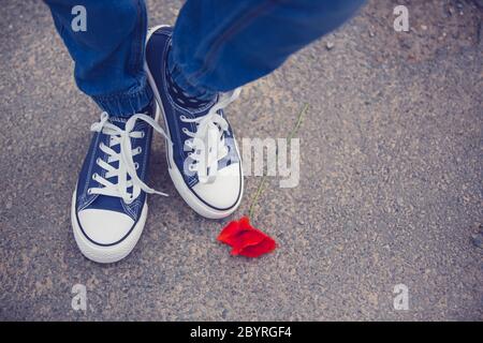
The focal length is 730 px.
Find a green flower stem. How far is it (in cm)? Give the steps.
Location: (265, 177)
Endpoints: (248, 217), (307, 104)
Size in pixels = √((307 − 248)² + (217 − 104)²) = 127 px
True size ≈ 17.3 cm
Depth = focal length × true size / size in pixels = 730 × 17.3 / 127 = 99.4 cm
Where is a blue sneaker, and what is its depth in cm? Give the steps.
Location: (195, 137)
Endpoints: (152, 28), (228, 214)
Size in pixels = √((228 − 152)² + (214 − 28)²) = 201 px
True size ≈ 25.6 cm
Depth = focal length × true size / size in pixels = 730 × 25.6 / 201 = 93.0 cm
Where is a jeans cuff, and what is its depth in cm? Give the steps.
Location: (126, 101)
Endpoints: (99, 106), (151, 95)
Size in pixels = √((151 − 99)² + (106 − 95)²) = 53 px
True size ≈ 6.5 cm
Depth = focal length × true size / size in pixels = 730 × 6.5 / 53 = 89.5 cm
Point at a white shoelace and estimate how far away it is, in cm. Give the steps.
Location: (208, 139)
Endpoints: (200, 181), (221, 94)
Size in pixels = √((221 − 200)² + (181 − 94)²) = 89 px
True size ≈ 11.4 cm
Depth = focal length × true size / size in pixels = 730 × 11.4 / 89 = 93.5 cm
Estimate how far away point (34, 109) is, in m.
1.029
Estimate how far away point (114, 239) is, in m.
0.901
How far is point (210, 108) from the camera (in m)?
0.892
